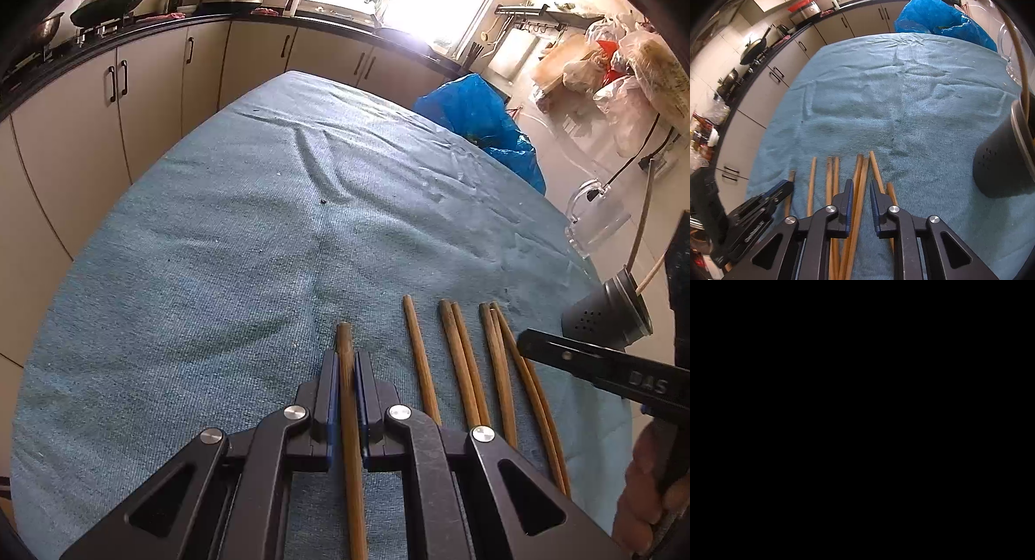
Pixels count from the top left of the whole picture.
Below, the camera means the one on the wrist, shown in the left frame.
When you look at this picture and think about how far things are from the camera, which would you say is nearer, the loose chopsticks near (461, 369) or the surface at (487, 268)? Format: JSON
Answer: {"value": "loose chopsticks near (461, 369)"}
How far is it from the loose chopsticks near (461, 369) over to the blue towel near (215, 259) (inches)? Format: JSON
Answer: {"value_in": 6.1}
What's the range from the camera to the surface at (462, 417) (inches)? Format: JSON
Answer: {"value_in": 5.2}
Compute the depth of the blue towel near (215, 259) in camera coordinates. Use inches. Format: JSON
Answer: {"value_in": 5.3}
